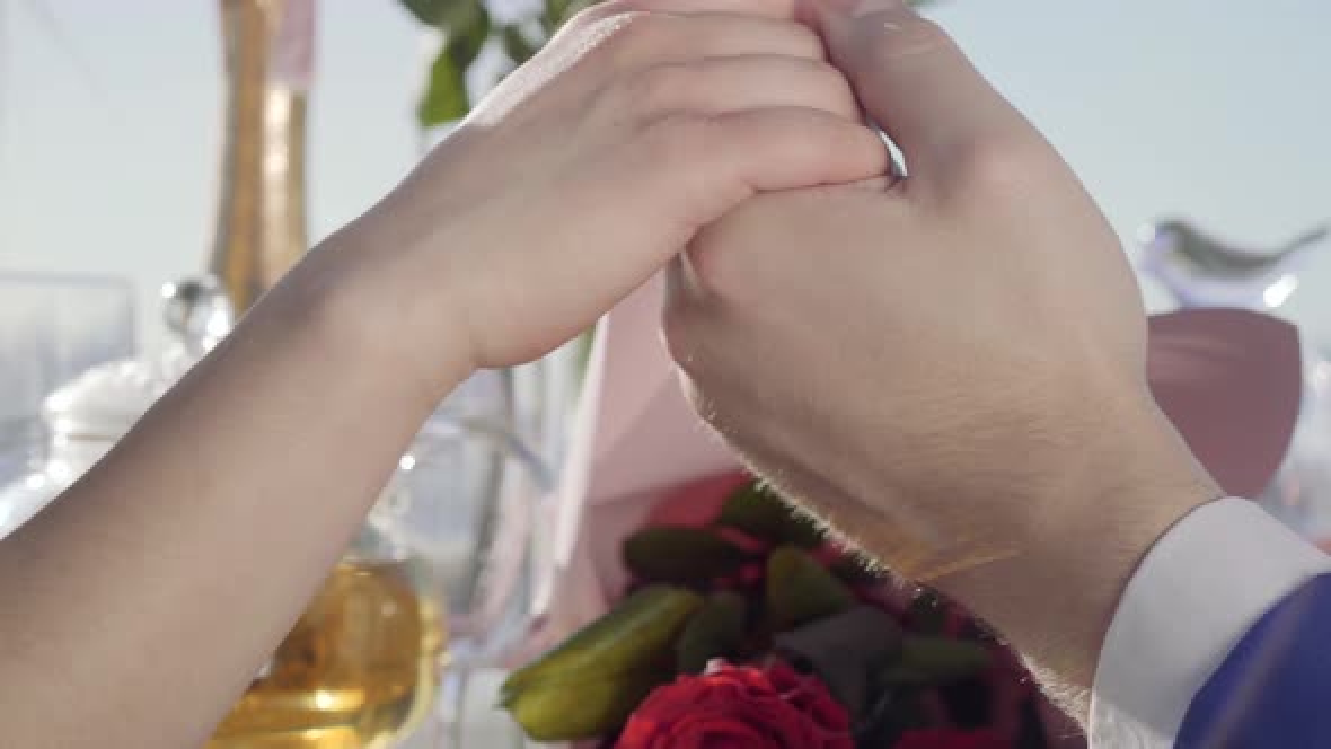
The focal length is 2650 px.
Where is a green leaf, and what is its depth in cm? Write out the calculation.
Location: (601, 668)
Edges: (522, 725), (698, 596)
Size in pixels = √((698 − 522)² + (725 − 596)²) = 218 px
Real size ≈ 6.0 cm
Depth = focal length × real size / size in pixels = 2650 × 6.0 / 218 = 72.9 cm
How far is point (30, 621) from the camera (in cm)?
55.7
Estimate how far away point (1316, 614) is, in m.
0.56
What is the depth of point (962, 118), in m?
0.61
